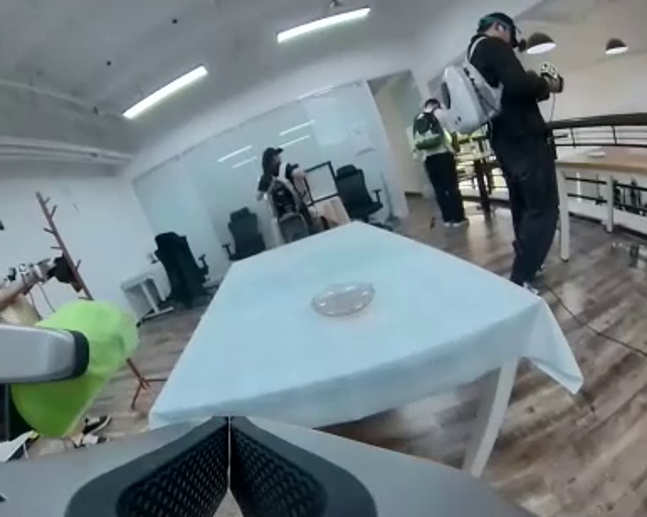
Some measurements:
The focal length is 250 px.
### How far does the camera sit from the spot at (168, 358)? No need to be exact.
1.9 metres

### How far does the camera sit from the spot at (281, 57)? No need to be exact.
3.6 metres

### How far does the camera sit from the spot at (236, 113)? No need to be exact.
3.6 metres

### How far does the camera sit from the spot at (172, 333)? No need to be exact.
2.4 metres

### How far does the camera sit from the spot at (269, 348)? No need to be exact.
0.5 metres

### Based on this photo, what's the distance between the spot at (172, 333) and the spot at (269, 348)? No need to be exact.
2.5 metres

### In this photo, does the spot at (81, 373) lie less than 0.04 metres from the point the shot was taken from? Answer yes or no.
no

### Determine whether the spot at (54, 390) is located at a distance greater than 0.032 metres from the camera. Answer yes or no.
yes

